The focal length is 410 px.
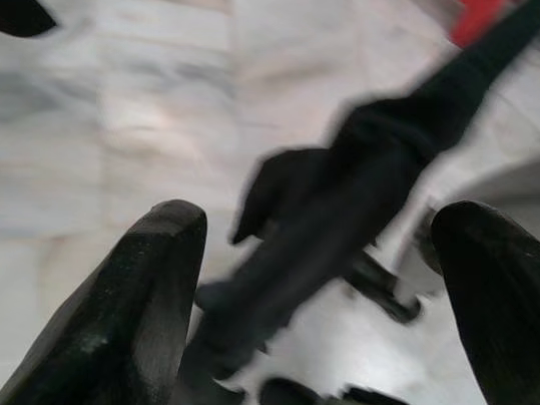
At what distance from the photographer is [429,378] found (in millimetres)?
771

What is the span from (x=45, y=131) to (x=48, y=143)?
0.028 m

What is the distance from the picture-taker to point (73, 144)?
84.0 cm

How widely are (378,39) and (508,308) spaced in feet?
3.565

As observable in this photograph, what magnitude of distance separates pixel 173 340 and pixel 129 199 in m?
0.779

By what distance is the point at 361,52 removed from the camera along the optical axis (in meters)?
1.001

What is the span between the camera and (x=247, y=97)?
901 millimetres

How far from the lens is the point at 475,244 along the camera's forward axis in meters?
0.079

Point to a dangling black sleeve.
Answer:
[340, 205]

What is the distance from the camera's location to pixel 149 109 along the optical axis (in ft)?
2.845

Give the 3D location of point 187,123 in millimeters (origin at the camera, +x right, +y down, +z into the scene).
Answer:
(-175, -169, 866)

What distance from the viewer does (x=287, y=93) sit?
92.0cm

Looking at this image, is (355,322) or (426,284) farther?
(355,322)

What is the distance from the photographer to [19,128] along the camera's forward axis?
0.848 m

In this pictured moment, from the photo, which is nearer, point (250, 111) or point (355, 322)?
point (355, 322)

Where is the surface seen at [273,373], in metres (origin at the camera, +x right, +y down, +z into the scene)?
(0.006, 0.304, 0.724)

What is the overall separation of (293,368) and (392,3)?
0.968 m

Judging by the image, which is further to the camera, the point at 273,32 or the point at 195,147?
the point at 273,32
